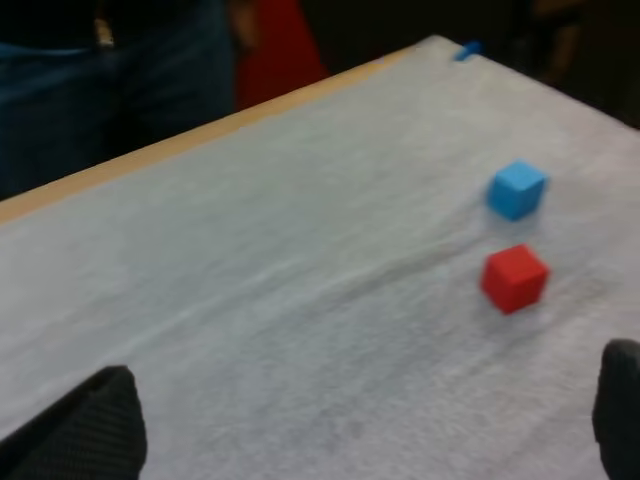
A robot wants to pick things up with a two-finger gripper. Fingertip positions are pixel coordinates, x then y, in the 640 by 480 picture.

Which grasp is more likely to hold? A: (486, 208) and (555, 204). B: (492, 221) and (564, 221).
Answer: A

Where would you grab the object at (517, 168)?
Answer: [[472, 198], [550, 214]]

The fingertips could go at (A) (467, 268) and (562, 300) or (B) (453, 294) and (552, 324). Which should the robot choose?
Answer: A

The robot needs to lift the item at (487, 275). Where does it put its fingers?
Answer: [[475, 266], [554, 305]]

